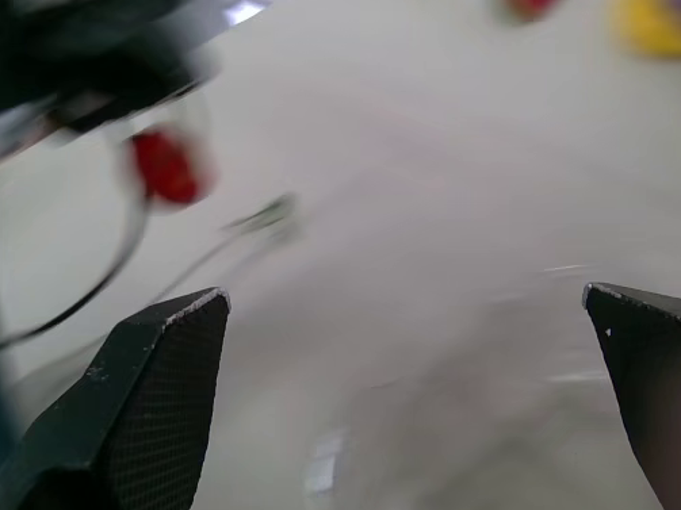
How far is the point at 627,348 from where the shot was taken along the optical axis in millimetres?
85

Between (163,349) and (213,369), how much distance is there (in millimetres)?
24

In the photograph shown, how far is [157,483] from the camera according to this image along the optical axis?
0.220ft

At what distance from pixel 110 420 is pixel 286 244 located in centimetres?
33.5

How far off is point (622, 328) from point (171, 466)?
7.4 centimetres

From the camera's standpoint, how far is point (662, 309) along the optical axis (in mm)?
75

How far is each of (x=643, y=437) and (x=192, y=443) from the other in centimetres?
6.9

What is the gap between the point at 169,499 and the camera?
0.231 feet

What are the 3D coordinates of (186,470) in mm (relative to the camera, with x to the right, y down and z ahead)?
(-22, 31, 77)

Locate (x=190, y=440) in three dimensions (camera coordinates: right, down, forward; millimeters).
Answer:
(-22, 27, 79)

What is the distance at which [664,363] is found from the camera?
0.074 meters

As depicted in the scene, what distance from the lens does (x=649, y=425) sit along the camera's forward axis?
3.07 inches

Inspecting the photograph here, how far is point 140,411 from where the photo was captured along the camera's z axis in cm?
6.4

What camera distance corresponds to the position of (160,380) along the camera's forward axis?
6.9 cm

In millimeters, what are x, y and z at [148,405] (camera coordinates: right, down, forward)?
(-24, 18, 66)

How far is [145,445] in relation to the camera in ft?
0.211

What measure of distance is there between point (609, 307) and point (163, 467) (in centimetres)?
7.6
